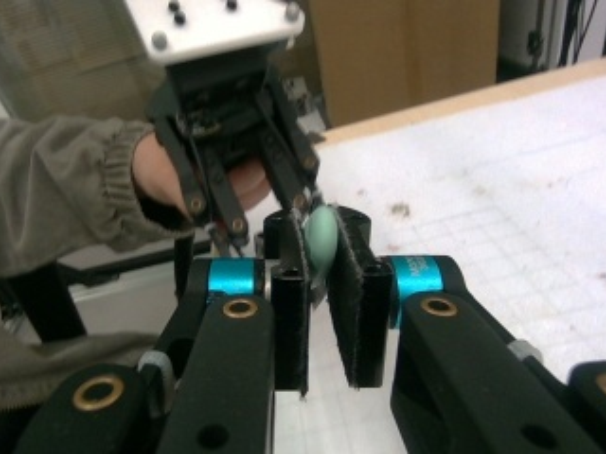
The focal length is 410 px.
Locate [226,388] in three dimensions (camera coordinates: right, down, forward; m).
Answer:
(-0.010, 0.021, 0.054)

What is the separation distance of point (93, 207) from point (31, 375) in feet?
0.574

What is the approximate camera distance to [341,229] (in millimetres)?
99

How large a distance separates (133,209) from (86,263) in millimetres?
1591

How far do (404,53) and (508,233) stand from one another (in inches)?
64.59

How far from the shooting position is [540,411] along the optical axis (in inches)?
2.05

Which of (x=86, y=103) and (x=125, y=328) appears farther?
(x=86, y=103)

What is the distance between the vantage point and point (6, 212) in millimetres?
288

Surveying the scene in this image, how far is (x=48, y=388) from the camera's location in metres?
0.340

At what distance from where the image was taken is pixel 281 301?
8.2 cm

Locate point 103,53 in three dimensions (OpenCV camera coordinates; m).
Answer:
(-1.164, -1.011, 2.297)

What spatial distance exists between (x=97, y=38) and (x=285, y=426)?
2616 millimetres

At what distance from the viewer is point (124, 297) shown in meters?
1.454

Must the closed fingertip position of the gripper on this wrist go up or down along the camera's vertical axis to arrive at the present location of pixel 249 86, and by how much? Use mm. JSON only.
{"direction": "up", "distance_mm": 73}

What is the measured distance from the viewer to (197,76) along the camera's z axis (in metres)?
0.166

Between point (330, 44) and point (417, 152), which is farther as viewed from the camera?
point (330, 44)

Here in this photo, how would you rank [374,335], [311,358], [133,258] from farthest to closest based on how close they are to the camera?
1. [133,258]
2. [311,358]
3. [374,335]

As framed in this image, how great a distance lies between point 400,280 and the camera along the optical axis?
0.086 metres

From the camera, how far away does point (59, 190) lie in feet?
0.943

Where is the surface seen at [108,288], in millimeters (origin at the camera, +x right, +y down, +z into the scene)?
(-749, 237, 1526)

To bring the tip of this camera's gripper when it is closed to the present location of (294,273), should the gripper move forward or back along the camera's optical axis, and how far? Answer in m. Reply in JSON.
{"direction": "back", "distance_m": 0.028}

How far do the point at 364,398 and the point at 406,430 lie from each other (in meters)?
0.175

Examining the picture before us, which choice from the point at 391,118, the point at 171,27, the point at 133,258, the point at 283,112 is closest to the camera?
the point at 171,27

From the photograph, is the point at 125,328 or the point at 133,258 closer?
the point at 125,328

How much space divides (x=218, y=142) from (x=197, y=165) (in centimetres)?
1.6

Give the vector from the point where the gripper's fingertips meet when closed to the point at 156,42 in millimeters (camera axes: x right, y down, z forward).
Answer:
(-53, -75, 32)

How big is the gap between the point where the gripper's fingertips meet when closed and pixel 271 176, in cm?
10.1
